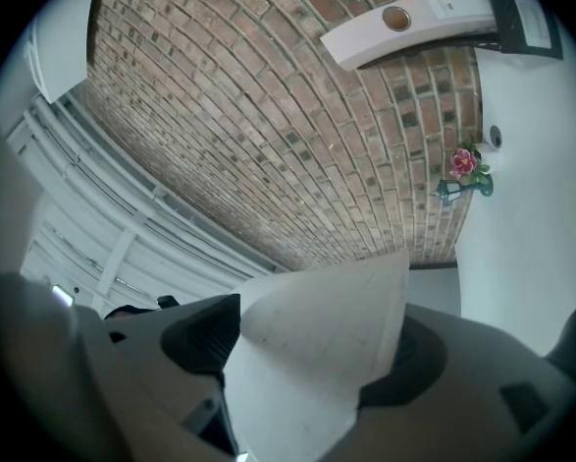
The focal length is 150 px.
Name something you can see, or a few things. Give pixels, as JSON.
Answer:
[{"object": "shade wall", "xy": [311, 358]}]

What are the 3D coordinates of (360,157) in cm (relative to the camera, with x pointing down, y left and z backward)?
(-24.1, -23.7, -42.2)

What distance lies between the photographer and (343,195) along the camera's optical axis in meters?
0.591

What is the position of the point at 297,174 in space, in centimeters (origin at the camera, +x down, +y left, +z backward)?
(-22.9, -3.8, -57.6)

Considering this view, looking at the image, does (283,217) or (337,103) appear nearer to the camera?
(337,103)

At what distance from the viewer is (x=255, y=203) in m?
0.865

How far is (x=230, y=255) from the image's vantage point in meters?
1.439

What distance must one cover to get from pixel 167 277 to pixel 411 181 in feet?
6.654

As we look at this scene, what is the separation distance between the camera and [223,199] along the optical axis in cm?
93.3

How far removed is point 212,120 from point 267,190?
1.284 ft

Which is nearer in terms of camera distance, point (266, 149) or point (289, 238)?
point (266, 149)

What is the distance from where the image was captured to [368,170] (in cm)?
45.1

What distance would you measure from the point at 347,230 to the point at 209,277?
5.289ft

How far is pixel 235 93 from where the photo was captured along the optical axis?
34.9cm

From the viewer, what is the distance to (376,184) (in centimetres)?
48.5

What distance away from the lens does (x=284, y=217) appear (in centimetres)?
90.3

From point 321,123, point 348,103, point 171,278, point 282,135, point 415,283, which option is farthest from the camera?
point 171,278

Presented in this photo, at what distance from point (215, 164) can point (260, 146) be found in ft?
0.990
